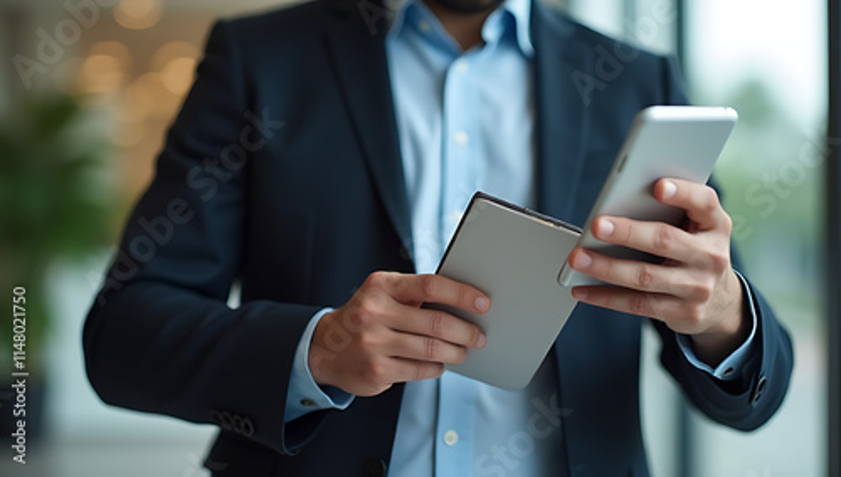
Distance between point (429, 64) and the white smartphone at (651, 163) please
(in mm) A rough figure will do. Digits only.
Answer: 372
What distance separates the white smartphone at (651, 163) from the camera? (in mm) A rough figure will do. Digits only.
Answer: 926
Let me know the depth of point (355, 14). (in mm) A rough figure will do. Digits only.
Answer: 1269
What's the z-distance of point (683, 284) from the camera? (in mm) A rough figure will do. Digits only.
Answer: 954
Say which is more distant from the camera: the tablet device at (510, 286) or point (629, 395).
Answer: point (629, 395)
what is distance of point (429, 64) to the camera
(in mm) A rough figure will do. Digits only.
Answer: 1244
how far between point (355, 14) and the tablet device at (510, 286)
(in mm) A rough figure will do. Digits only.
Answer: 379
